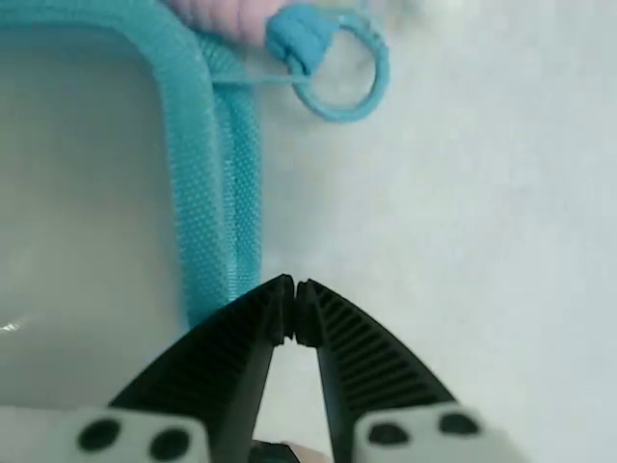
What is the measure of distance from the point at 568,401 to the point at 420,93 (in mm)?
140

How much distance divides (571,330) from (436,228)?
0.222 feet

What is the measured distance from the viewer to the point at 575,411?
0.178 m

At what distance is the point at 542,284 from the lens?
152 mm

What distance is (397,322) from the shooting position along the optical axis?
163 millimetres

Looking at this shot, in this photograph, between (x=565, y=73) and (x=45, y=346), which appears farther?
(x=45, y=346)

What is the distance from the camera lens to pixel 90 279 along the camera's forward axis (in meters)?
0.158

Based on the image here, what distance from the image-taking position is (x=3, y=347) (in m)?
0.177

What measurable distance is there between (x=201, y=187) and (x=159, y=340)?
83mm

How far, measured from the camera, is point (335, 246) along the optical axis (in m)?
0.149

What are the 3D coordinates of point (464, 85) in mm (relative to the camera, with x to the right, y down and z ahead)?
(41, -41, 122)

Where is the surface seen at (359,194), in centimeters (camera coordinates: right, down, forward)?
(1.3, -1.2, 14.1)

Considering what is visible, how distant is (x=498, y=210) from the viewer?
0.140m

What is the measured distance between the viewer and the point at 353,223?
5.73 inches

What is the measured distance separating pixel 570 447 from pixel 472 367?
0.064 m

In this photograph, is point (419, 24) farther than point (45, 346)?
No
